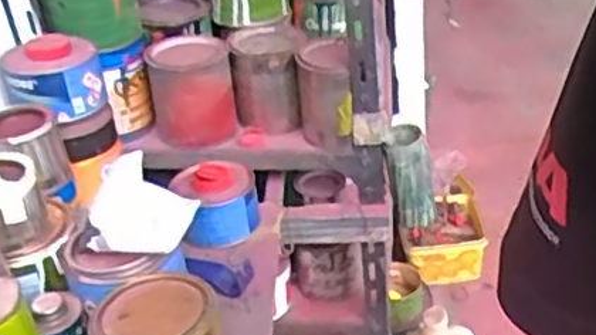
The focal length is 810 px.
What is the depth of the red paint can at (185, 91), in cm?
106.0
